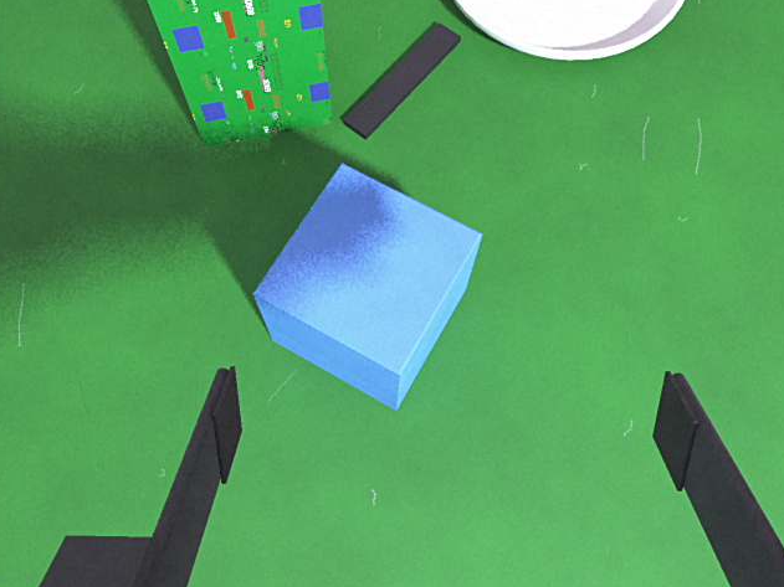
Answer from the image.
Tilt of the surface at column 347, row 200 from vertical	90 deg
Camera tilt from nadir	21 deg
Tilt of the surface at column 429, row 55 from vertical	90 deg
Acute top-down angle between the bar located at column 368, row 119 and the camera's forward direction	36 deg
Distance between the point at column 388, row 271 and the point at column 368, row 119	0.120 m
